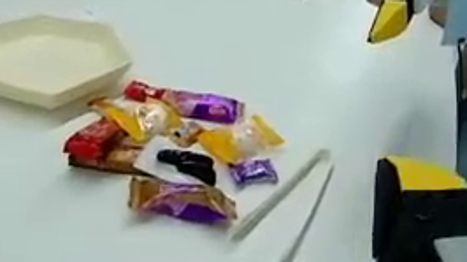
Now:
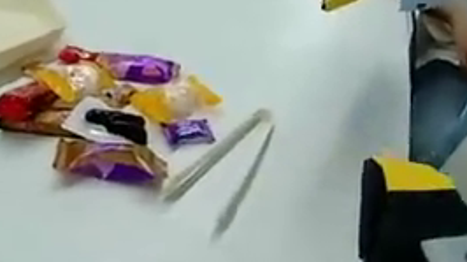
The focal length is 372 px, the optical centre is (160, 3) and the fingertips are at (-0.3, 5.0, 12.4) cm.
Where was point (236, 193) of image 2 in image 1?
[298, 233]
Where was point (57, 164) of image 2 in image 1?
[131, 203]
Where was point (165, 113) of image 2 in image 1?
[232, 153]
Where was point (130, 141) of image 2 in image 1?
[201, 182]
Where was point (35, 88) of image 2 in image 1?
[107, 127]
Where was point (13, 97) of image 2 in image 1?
[86, 136]
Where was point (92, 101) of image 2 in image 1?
[161, 140]
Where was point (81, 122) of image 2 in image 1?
[152, 161]
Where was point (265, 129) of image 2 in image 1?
[325, 169]
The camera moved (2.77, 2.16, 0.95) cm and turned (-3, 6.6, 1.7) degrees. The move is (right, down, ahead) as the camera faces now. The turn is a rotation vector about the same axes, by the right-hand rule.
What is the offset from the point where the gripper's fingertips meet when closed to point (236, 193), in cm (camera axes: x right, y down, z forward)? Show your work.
Same point in image 1: (298, 233)
Lens distortion: too large to triangulate
Depth ≈ 24.7 cm
Right of the camera ≈ 5.7 cm
Down from the camera ≈ 14.1 cm
From the fingertips = (right, down, depth) − fingertips = (5.7, 14.1, 24.7) − (-0.3, 5.0, 12.4) = (6.0, 9.1, 12.3) cm
Would closing now pinch that exact spot? no
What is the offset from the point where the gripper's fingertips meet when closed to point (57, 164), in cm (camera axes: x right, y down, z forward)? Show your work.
Same point in image 1: (131, 203)
Lens distortion: too large to triangulate
Depth ≈ 23.9 cm
Right of the camera ≈ -7.3 cm
Down from the camera ≈ 11.4 cm
From the fingertips = (right, down, depth) − fingertips = (-7.3, 11.4, 23.9) − (-0.3, 5.0, 12.4) = (-7.0, 6.4, 11.5) cm
Would closing now pinch that exact spot? no
